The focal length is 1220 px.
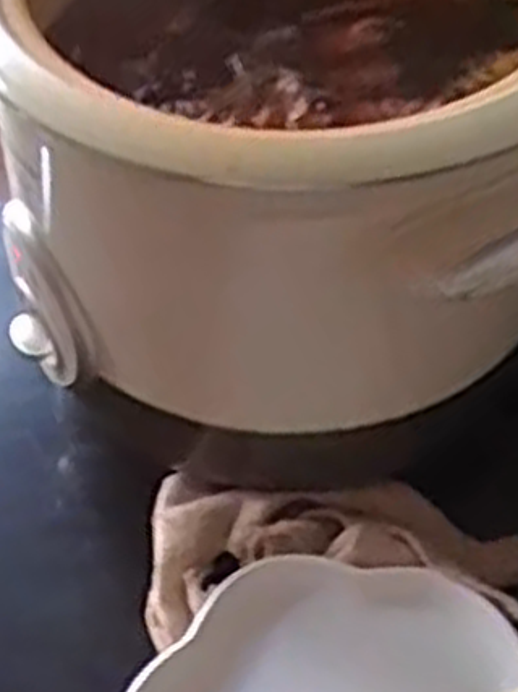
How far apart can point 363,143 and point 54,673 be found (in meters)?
0.297

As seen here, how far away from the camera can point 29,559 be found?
60.6cm

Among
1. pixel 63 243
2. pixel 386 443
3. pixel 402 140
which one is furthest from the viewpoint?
pixel 386 443

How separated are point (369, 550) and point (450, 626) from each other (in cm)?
4.8

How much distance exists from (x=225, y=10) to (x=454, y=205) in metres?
0.176

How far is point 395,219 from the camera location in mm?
451

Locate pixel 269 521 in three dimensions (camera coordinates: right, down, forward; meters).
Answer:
(0.005, 0.082, 0.579)

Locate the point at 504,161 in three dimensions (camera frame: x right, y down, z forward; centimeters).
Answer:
(8.7, -6.6, 44.6)

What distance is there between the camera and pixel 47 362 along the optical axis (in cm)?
58.3

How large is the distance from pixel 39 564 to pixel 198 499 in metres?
0.086

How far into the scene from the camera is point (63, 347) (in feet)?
1.879

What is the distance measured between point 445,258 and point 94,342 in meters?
0.175

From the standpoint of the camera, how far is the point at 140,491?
1.991 ft

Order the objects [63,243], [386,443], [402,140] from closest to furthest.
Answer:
[402,140] < [63,243] < [386,443]

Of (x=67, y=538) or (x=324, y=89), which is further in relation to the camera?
(x=67, y=538)

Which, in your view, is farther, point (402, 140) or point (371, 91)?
point (371, 91)

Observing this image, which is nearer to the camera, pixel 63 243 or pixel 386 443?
pixel 63 243

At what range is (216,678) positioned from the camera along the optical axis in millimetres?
533

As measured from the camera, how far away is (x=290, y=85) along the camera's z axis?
1.794 ft

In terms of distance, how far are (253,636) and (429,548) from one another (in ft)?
0.322

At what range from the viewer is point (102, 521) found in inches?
23.95

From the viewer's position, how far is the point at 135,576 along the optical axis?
23.02 inches

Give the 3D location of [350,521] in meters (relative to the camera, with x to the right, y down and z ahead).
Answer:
(0.042, 0.081, 0.573)
